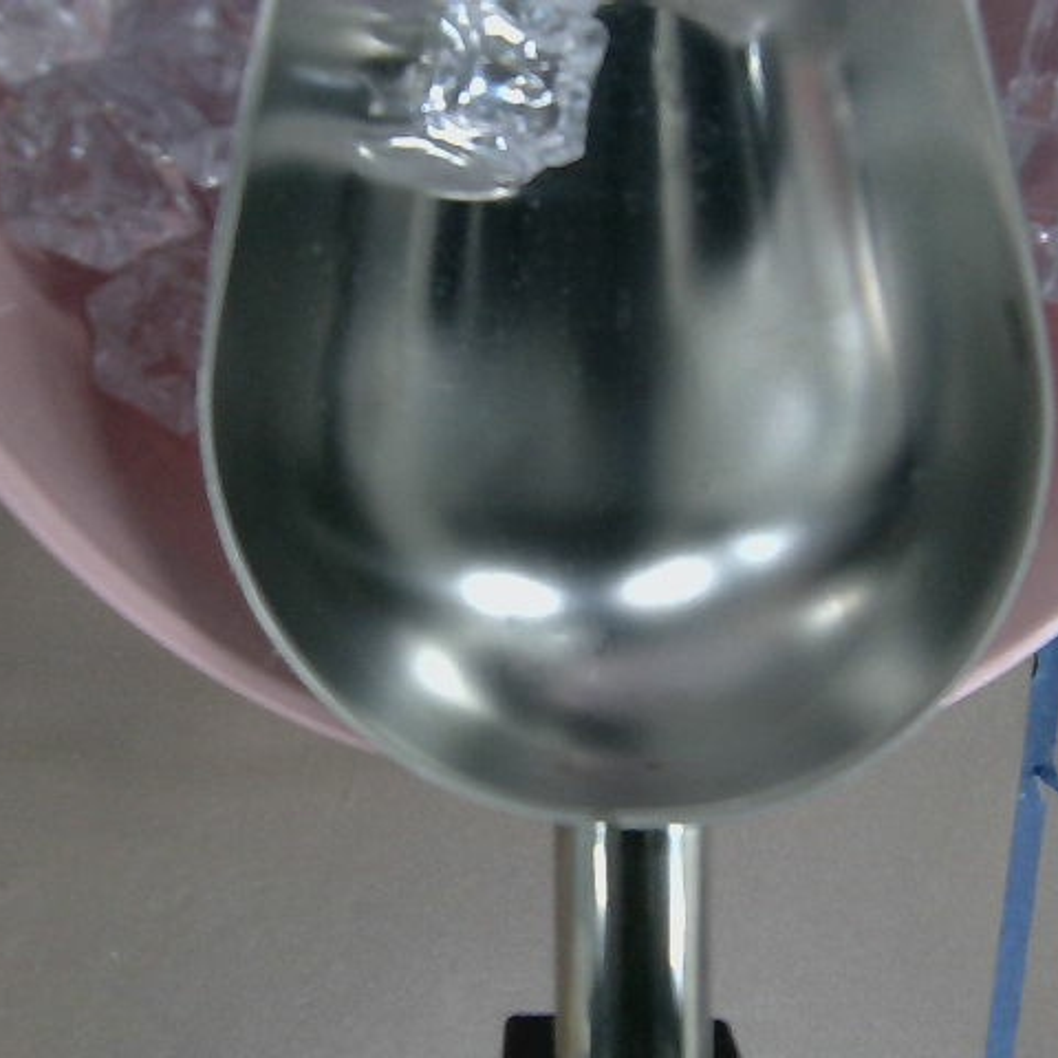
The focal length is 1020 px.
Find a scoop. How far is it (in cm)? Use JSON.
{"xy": [629, 474], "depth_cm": 13.7}
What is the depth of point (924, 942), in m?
0.277
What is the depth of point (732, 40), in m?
0.143
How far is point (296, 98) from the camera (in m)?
0.134
